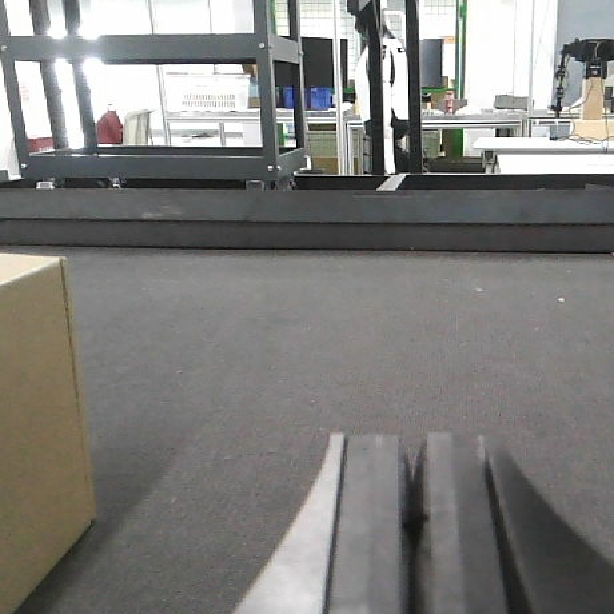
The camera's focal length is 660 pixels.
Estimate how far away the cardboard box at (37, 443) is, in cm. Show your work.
True size ≈ 16.0 cm
Edges: (37, 256), (37, 586)
Size in the image = 586 - 256 = 330 px
Distance from the camera = focal length * true size / size in the image = 660 * 16.0 / 330 = 32.0 cm
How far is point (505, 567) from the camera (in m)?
0.08
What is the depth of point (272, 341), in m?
0.64
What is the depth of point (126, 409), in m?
0.51
